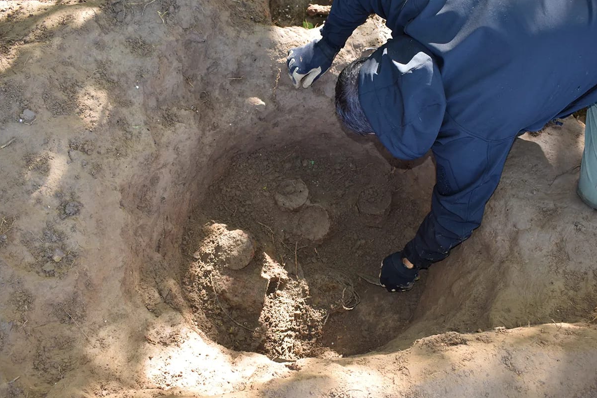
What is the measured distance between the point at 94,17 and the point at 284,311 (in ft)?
6.23

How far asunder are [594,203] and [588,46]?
0.85m

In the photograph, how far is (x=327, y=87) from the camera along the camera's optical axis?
8.68 ft

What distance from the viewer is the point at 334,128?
9.27ft

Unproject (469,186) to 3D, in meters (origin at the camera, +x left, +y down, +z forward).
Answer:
(-0.72, -0.05, 1.85)

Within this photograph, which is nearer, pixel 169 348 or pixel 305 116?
pixel 169 348

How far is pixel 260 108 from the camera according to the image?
2.60 m

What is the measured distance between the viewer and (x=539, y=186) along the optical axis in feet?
7.50

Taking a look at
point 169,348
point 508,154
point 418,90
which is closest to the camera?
point 418,90

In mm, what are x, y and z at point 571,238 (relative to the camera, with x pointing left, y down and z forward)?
(-1299, 186, 2091)

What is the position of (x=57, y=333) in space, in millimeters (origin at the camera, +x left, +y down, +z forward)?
(1011, 566, 1842)

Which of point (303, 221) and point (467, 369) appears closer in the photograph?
point (467, 369)

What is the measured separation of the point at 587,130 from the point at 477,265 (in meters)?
0.87

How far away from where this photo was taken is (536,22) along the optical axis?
155 cm

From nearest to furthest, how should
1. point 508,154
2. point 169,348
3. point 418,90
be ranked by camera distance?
point 418,90
point 169,348
point 508,154

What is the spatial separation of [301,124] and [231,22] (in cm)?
73

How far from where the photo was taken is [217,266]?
2.46m

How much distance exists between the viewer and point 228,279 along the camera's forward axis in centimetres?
243

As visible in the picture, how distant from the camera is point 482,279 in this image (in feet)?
7.20

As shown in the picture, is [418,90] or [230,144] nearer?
[418,90]

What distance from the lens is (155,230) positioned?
232cm

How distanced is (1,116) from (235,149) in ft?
4.01

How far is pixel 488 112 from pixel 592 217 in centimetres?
95
